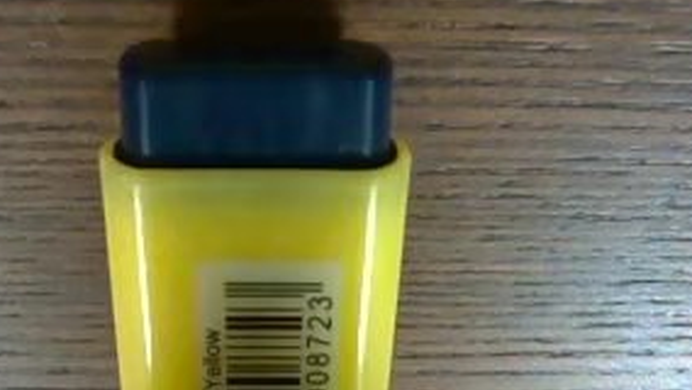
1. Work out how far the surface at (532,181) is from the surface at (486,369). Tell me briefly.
22 mm
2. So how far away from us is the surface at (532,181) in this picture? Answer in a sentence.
It's about 79 mm away.
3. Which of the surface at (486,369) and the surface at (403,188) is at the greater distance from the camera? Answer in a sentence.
That's the surface at (486,369).
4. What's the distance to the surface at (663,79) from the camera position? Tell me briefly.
Maybe 77 mm.
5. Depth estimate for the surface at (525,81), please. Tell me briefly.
Looks like 75 mm.
